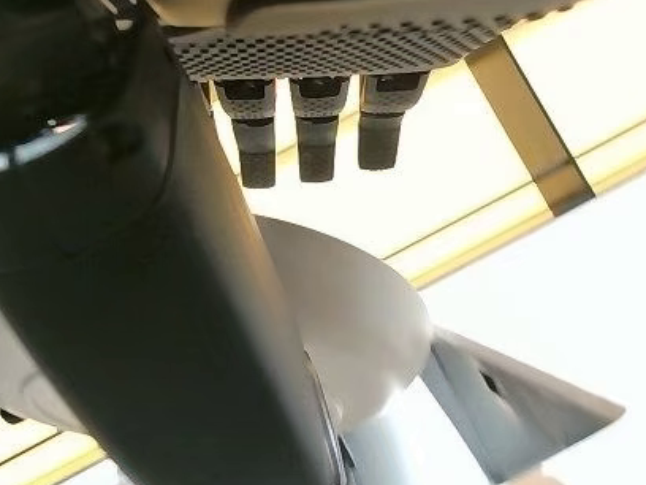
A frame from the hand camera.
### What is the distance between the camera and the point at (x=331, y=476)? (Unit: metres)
About 0.096 m from the camera.

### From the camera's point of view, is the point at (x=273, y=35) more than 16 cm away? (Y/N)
N.

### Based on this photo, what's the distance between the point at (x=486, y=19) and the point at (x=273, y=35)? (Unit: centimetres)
About 2.8 cm apart.

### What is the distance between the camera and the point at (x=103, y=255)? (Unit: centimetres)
Roughly 5.2 cm from the viewpoint.

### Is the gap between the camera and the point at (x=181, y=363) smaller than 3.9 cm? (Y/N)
N.

